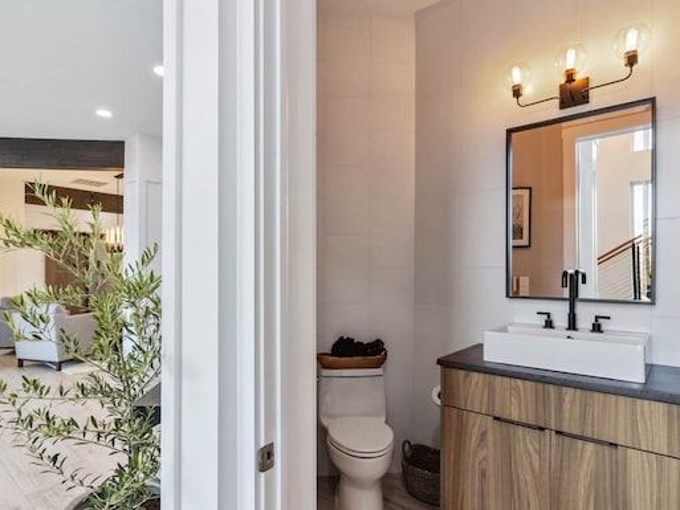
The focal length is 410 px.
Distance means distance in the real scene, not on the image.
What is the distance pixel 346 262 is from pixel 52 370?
4255 mm

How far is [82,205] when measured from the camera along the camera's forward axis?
22.0 ft

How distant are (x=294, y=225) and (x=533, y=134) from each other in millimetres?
1784

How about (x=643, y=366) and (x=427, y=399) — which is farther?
(x=427, y=399)

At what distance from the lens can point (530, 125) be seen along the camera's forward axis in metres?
2.21

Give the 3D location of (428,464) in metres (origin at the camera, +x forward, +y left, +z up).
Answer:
(2.38, -0.50, -1.20)

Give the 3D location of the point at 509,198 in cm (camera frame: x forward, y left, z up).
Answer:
(225, -88, 30)

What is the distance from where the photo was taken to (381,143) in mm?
2596

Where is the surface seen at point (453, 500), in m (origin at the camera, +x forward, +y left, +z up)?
(1.86, -0.50, -1.09)

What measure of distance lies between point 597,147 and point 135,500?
7.66ft

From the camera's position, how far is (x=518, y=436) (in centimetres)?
171

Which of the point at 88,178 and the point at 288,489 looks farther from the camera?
the point at 88,178

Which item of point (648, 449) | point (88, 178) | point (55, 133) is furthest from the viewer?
point (88, 178)

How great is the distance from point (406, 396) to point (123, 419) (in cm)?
187

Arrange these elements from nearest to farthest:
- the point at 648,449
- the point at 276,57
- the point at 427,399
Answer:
the point at 276,57
the point at 648,449
the point at 427,399

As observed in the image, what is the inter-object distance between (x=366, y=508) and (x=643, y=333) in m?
1.45

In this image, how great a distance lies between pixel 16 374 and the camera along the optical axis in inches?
174

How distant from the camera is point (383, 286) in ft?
8.43

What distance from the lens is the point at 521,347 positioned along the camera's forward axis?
179 centimetres

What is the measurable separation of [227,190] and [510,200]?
1.83m

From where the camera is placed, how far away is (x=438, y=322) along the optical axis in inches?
97.9

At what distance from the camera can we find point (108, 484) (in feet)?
3.50
